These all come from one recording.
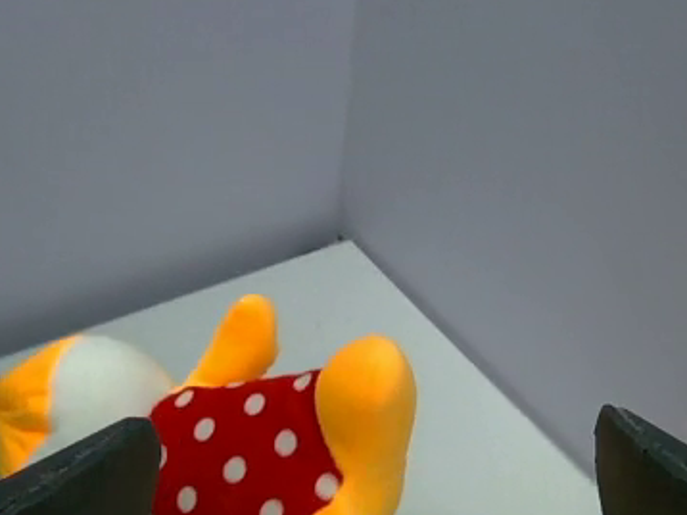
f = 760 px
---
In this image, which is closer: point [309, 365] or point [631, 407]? point [631, 407]
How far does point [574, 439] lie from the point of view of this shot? 32.2 inches
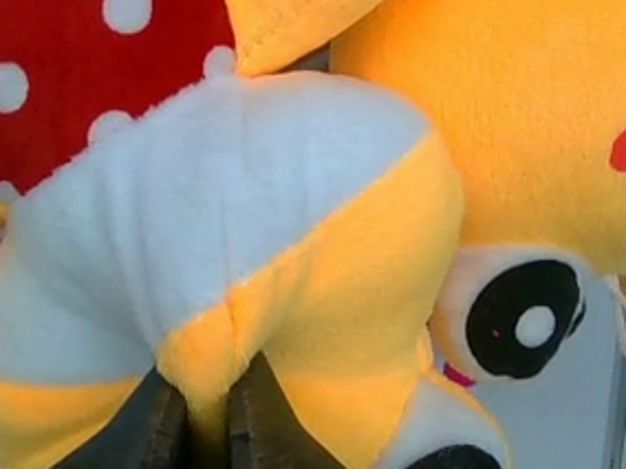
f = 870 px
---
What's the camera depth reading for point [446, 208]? 5.7 inches
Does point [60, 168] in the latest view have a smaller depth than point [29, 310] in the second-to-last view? yes
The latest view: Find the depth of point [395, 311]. 5.5 inches
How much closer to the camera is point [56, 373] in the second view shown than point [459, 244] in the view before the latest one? 29.5 inches
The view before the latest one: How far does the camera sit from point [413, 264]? 38.9 inches
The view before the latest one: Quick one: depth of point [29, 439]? 10.5 inches
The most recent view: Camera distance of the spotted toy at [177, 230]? 5.0 inches
